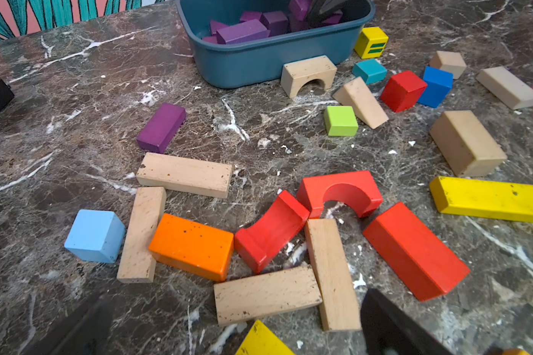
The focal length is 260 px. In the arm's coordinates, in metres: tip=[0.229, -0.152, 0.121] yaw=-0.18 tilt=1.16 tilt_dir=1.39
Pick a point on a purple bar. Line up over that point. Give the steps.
Purple bar: pixel (158, 132)
Spot straight below the gripper: (235, 339)
Gap right in the image: about -0.082 m
Gap up in the image: about 0.174 m
Image right, in the arm's axes = (cos(yaw), sin(yaw)) = (cos(-0.18), sin(-0.18)) = (0.984, -0.179)
Image up, in the arm's axes = (-sin(yaw), cos(yaw)) = (0.179, 0.984)
Move = gap right * image right + gap up * image up = -0.082 * (0.984, -0.179) + 0.174 * (0.179, 0.984) = (-0.050, 0.186) m
Goal = tip + move = (0.229, -0.152) + (-0.050, 0.186) = (0.179, 0.034) m
Length of the move = sqrt((-0.050)^2 + 0.186^2) = 0.193 m
Lined up already (within 0.02 m)? 0.193 >= 0.02, so no
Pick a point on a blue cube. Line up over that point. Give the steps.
Blue cube: pixel (95, 238)
Spot straight below the gripper: (235, 339)
Gap right in the image: about -0.105 m
Gap up in the image: about 0.058 m
Image right, in the arm's axes = (cos(yaw), sin(yaw)) = (cos(-0.18), sin(-0.18)) = (0.984, -0.179)
Image up, in the arm's axes = (-sin(yaw), cos(yaw)) = (0.179, 0.984)
Move = gap right * image right + gap up * image up = -0.105 * (0.984, -0.179) + 0.058 * (0.179, 0.984) = (-0.093, 0.076) m
Goal = tip + move = (0.229, -0.152) + (-0.093, 0.076) = (0.136, -0.076) m
Length of the move = sqrt((-0.093)^2 + 0.076^2) = 0.120 m
Lined up already (within 0.02 m)? 0.120 >= 0.02, so no
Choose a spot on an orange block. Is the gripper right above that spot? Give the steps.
Orange block: pixel (189, 246)
Spot straight below the gripper: (235, 339)
Gap right in the image: about -0.034 m
Gap up in the image: about 0.052 m
Image right, in the arm's axes = (cos(yaw), sin(yaw)) = (cos(-0.18), sin(-0.18)) = (0.984, -0.179)
Image up, in the arm's axes = (-sin(yaw), cos(yaw)) = (0.179, 0.984)
Move = gap right * image right + gap up * image up = -0.034 * (0.984, -0.179) + 0.052 * (0.179, 0.984) = (-0.024, 0.057) m
Goal = tip + move = (0.229, -0.152) + (-0.024, 0.057) = (0.205, -0.095) m
Length of the move = sqrt((-0.024)^2 + 0.057^2) = 0.062 m
Lined up (within 0.02 m)? 0.062 >= 0.02, so no
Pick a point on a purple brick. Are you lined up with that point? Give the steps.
Purple brick: pixel (249, 30)
Spot straight below the gripper: (235, 339)
Gap right in the image: about 0.022 m
Gap up in the image: about 0.306 m
Image right, in the arm's axes = (cos(yaw), sin(yaw)) = (cos(-0.18), sin(-0.18)) = (0.984, -0.179)
Image up, in the arm's axes = (-sin(yaw), cos(yaw)) = (0.179, 0.984)
Move = gap right * image right + gap up * image up = 0.022 * (0.984, -0.179) + 0.306 * (0.179, 0.984) = (0.076, 0.297) m
Goal = tip + move = (0.229, -0.152) + (0.076, 0.297) = (0.305, 0.145) m
Length of the move = sqrt(0.076^2 + 0.297^2) = 0.307 m
Lined up (within 0.02 m)? 0.307 >= 0.02, so no
